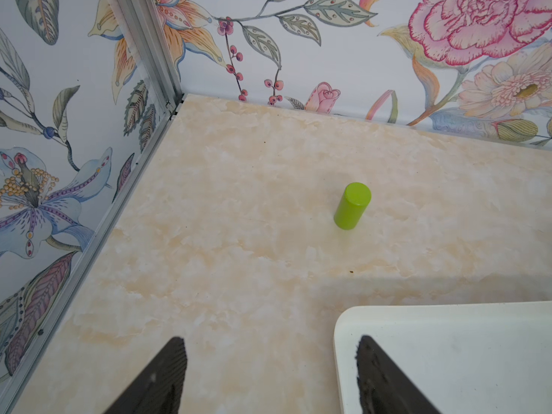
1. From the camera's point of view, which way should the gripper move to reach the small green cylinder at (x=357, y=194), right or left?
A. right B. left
A
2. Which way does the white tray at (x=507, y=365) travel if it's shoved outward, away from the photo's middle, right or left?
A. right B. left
A
